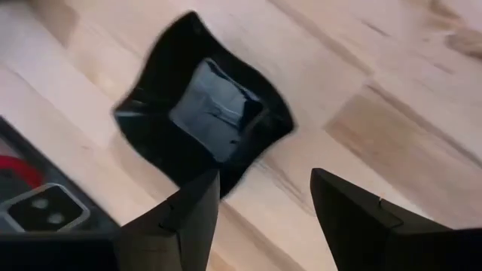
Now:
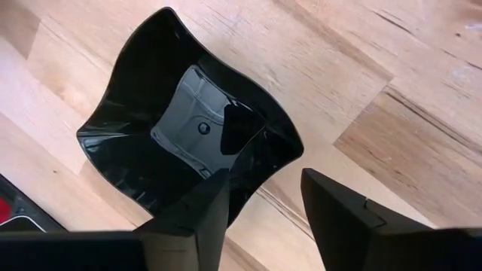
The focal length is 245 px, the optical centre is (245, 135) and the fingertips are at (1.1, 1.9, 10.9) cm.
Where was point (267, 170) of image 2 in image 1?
[262, 145]
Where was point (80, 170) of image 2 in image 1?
[107, 146]
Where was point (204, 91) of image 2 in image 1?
[218, 80]
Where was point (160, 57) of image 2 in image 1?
[185, 51]
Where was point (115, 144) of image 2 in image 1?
[142, 123]
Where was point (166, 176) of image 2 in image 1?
[181, 150]
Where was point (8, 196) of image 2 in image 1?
[44, 167]
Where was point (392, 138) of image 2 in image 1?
[372, 123]
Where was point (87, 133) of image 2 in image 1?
[121, 112]
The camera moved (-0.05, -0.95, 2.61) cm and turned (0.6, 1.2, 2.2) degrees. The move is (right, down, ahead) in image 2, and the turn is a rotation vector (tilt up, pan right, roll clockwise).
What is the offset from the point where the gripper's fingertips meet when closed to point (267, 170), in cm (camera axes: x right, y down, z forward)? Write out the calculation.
Match in image 1: (262, 145)
Lens distortion: small
Corrected for the turn = (262, 145) rotated by (-0.6, -1.2, -2.2) degrees = (257, 147)
Parallax in y = 147 − 170 = -23 px
Pixels from centre = 147 − 135 = 12 px
Depth = (focal length × move down − pixels from centre × move ahead) ÷ parallax = (245 × (-0.95) − 12 × 2.61) ÷ (-23) = (-232.75 − 31.32) ÷ (-23) = -264.07 ÷ (-23) = 11.5 cm
Right of the camera = (x − centre x) × depth ÷ focal length = (267 − 245) × 11.5 ÷ 245 = 1.0 cm
Down from the camera = (y − centre y) × depth ÷ focal length = (170 − 135) × 11.5 ÷ 245 = 1.6 cm
Offset = (right, down, depth) − fingertips = (1.0, 1.6, 11.5) − (1.1, 1.9, 10.9) = (-0.1, -0.3, 0.6) cm
Between the fingers? maybe
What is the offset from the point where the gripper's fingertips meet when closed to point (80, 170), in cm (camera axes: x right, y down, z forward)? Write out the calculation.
Match in image 1: (107, 146)
Lens distortion: small
Corrected for the turn = (107, 146) rotated by (-0.6, -1.2, -2.2) degrees = (101, 154)
Parallax in x = 101 − 80 = 21 px
Pixels from centre = 101 − 245 = -144 px
Depth = (focal length × move right − pixels from centre × move ahead) ÷ parallax = (245 × (-0.05) − (-144) × 2.61) ÷ 21 = (-12.25 − (-375.84)) ÷ 21 = 363.59 ÷ 21 = 17.3 cm
Right of the camera ≈ -11.8 cm
Down from the camera ≈ 2.5 cm
Offset = (right, down, depth) − fingertips = (-11.8, 2.5, 17.3) − (1.1, 1.9, 10.9) = (-12.9, 0.6, 6.4) cm
Between the fingers? no
